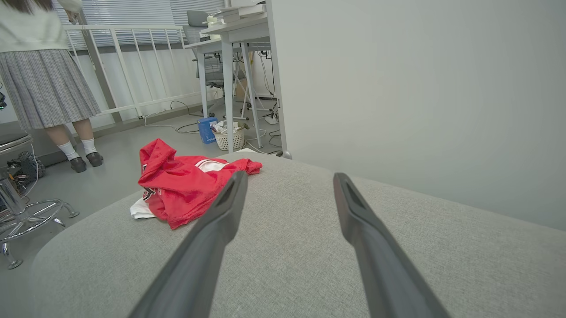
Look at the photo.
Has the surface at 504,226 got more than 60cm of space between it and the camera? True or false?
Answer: False
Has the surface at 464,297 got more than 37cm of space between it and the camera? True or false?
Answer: False
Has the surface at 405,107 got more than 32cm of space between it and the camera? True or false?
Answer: True
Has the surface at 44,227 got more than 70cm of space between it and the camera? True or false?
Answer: True
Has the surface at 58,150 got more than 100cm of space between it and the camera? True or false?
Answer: True
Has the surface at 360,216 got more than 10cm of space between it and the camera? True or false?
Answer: False
